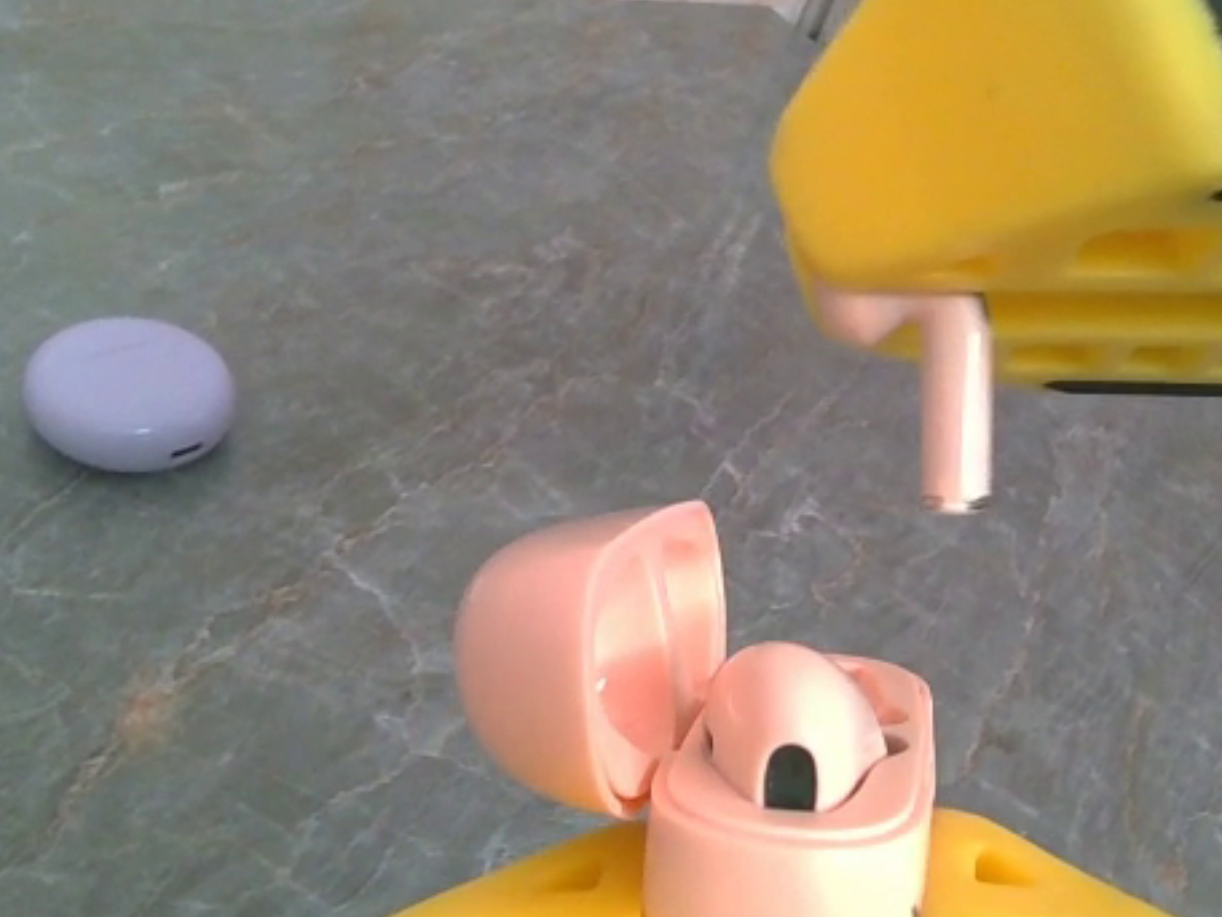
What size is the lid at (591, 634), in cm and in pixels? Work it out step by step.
True size ≈ 2.2 cm
Opposite edges: (573, 523), (622, 817)
Size in the image = √((622 − 573)² + (817 − 523)²) = 298 px
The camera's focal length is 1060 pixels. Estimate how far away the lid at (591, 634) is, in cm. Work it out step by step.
Distance from the camera = focal length × true size ÷ size in the image = 1060 × 2.2 ÷ 298 = 7.8 cm
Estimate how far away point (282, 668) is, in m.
0.257
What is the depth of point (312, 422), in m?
0.315
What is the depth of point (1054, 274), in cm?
8.9
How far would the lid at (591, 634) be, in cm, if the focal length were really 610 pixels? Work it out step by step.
Distance from the camera = focal length × true size ÷ size in the image = 610 × 2.2 ÷ 298 = 4.5 cm
